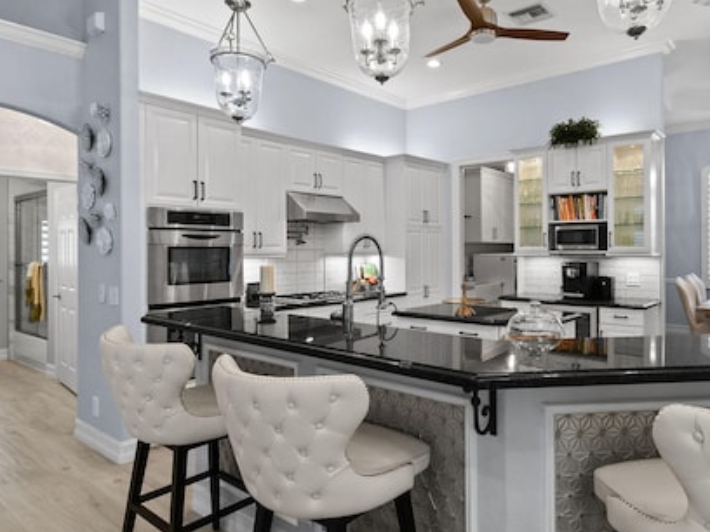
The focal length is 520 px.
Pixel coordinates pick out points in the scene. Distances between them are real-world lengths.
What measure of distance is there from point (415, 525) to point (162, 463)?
2.44m

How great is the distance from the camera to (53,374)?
6.28m

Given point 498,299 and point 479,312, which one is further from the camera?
point 498,299

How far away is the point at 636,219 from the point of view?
4740 millimetres

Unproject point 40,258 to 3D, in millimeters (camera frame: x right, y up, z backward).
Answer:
(-3810, 99, -6734)

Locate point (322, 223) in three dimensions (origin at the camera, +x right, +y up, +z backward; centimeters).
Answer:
(-33, 46, -567)

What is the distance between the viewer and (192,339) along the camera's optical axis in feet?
9.34

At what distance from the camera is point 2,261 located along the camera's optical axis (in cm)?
718

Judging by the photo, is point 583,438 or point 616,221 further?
point 616,221

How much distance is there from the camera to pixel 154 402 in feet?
6.86

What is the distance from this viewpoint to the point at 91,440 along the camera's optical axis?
3988mm

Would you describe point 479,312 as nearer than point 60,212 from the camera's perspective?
Yes

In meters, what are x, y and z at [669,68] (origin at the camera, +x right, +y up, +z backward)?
(3.22, 2.02, -5.08)

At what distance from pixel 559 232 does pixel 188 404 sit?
13.5 feet

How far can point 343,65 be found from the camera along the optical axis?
18.3 ft

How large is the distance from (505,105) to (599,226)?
6.09 feet

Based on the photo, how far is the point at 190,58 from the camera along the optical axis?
462 centimetres

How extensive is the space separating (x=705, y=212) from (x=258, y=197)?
594 cm

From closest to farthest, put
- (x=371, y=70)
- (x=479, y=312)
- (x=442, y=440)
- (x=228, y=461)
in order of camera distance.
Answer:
1. (x=442, y=440)
2. (x=371, y=70)
3. (x=228, y=461)
4. (x=479, y=312)

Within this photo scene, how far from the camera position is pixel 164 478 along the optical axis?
3380 mm

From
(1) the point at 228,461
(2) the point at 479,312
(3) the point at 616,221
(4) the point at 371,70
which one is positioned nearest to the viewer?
(4) the point at 371,70

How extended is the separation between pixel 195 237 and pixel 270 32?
2060 mm

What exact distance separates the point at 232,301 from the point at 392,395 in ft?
9.04
